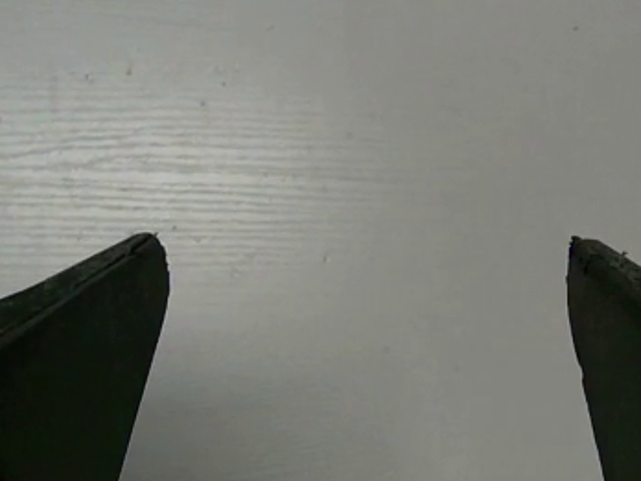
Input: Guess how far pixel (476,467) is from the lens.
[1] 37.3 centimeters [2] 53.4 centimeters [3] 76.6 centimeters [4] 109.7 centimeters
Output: 1
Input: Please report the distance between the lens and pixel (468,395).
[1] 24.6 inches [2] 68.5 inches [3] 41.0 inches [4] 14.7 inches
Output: 4
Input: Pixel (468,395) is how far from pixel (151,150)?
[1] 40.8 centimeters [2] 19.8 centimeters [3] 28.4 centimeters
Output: 2
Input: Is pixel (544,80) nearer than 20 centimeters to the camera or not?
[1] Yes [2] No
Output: 2
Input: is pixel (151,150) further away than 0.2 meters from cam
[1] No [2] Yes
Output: 2
